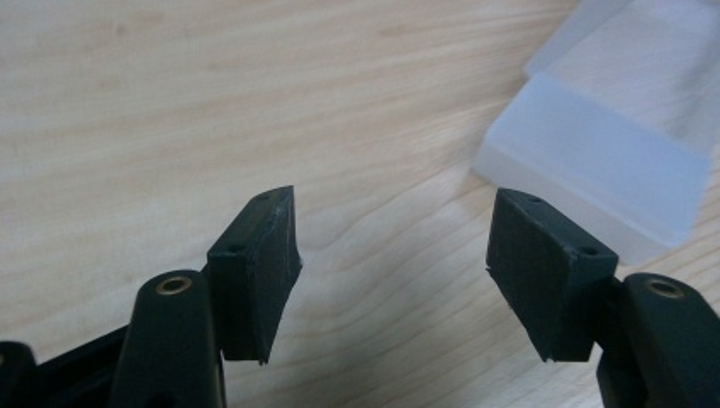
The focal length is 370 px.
> Is the spot at (x=359, y=371) at less than 7 cm from the camera?
A. No
B. Yes
A
> What's the camera's distance to the frosted case seen at (x=595, y=167)?
A. 8.8 cm
B. 13.3 cm
B
> Guess how far the spot at (x=411, y=152) is from the lens.
A. 8.4 cm
B. 16.0 cm
B
> Looking at this photo, is the spot at (x=335, y=240) farther from the camera than the spot at (x=311, y=102)?
A. No
B. Yes
A
> i need the depth for the spot at (x=440, y=308)
A. 19.1 cm
B. 12.7 cm
B
> What's the depth to the spot at (x=82, y=313)?
A. 12.4 cm
B. 8.7 cm
A
